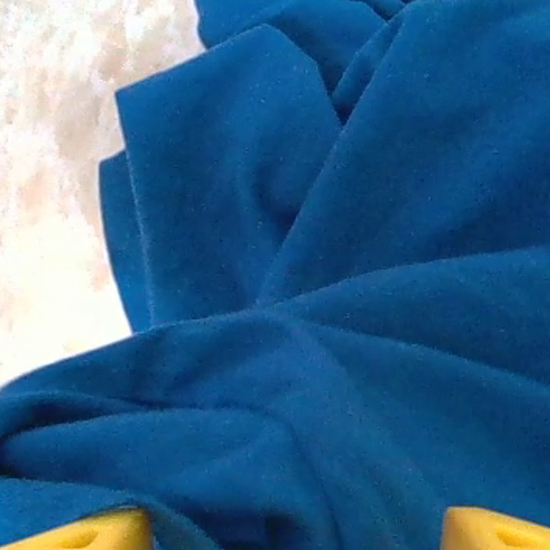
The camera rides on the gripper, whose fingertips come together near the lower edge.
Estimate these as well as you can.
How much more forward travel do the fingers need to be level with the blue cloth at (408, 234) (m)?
0.108 m.
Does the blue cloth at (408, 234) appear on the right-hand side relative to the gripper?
Yes.
